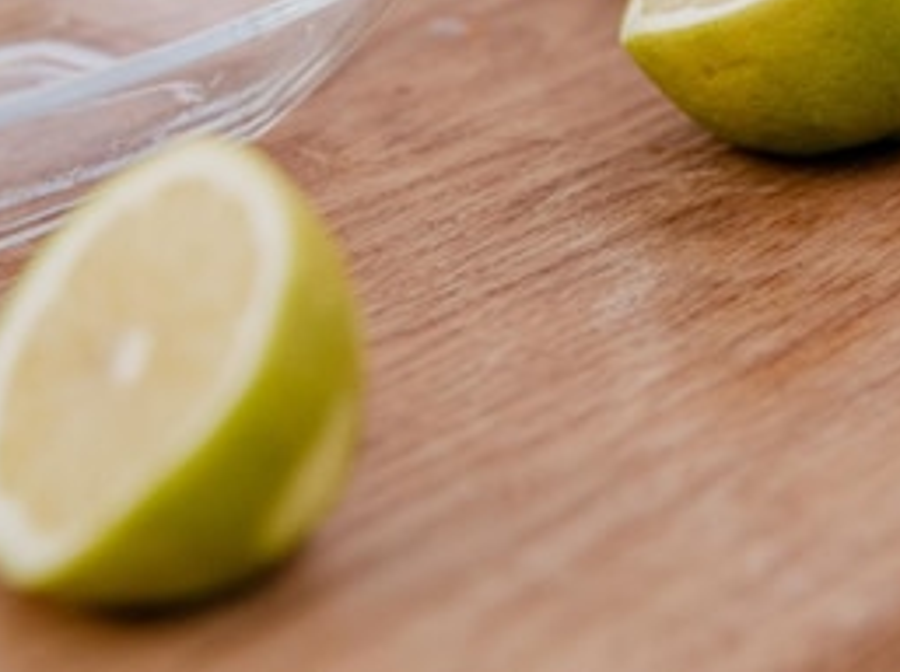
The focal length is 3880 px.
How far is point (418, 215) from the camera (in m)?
0.512
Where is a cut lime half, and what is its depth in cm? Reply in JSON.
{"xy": [166, 386], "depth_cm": 39.8}
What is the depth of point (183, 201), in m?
0.411
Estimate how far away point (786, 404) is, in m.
0.454
